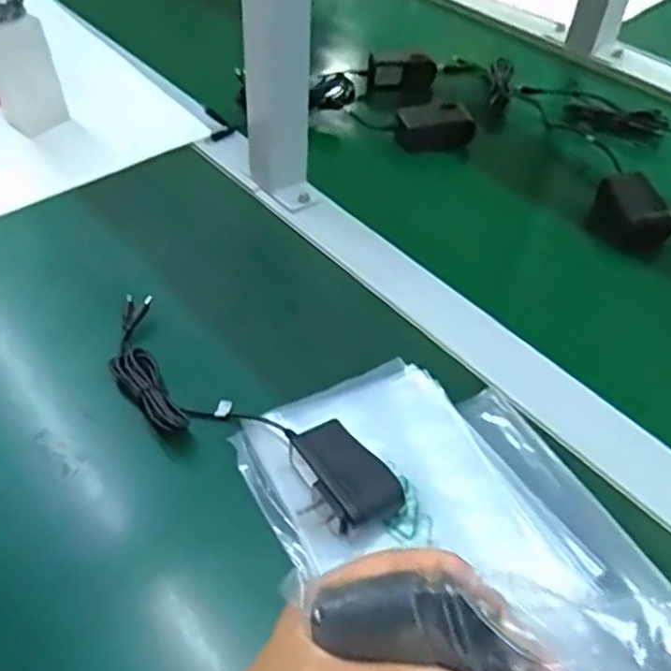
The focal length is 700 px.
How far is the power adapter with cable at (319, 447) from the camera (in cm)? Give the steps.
Opposite edges: (119, 340), (391, 518)
Physical size ≈ 22.2 cm
Size in the image = sqrt((391 - 119)^2 + (518 - 340)^2) = 325 px
Distance from the camera = focal length * physical size / size in the image = 700 * 22.2 / 325 = 47.8 cm
